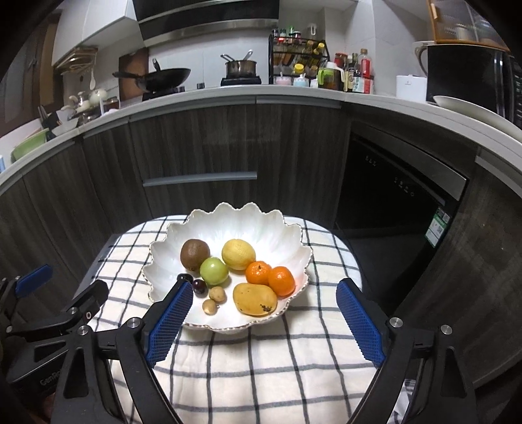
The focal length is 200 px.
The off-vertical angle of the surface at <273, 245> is 46°.
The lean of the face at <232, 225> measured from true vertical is 39°.
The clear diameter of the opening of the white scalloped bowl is 26.9 cm.
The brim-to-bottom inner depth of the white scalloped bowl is 6.1 cm.
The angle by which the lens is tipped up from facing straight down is 57°.
